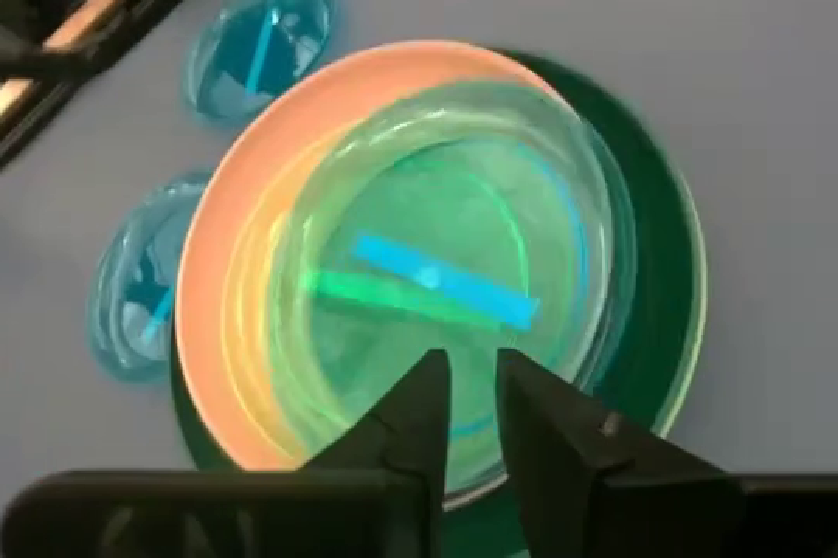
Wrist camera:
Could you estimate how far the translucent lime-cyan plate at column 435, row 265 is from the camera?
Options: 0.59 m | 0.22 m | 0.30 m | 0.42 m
0.22 m
